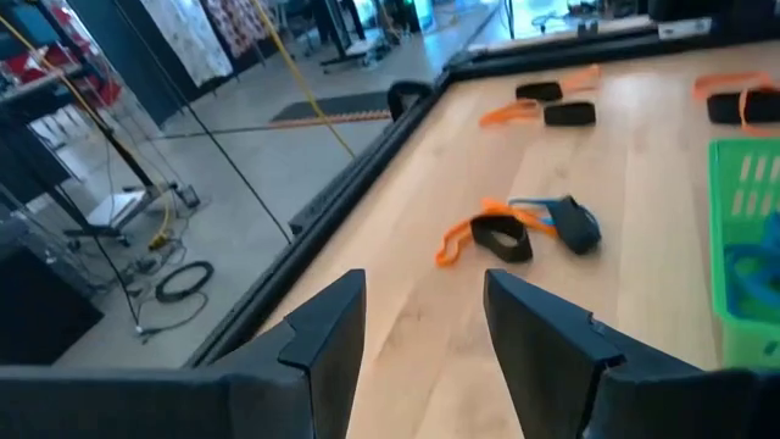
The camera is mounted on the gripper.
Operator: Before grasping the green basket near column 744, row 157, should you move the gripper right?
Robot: yes
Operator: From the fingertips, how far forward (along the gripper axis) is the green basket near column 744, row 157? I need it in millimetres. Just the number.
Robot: 150
